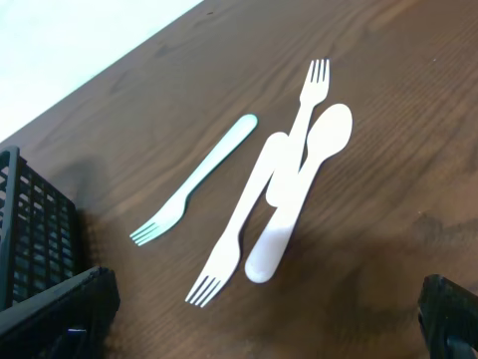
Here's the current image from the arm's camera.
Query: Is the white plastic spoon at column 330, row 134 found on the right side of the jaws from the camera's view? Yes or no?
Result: Yes.
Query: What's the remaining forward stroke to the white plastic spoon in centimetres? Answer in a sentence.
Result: Projected onto the approach axis, the distance from the fingertips to the white plastic spoon comes to 19.7 centimeters.
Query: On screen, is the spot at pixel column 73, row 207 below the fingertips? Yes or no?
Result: No.
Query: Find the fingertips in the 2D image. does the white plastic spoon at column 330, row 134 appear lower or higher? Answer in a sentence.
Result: The white plastic spoon at column 330, row 134 is higher in the 2D image.
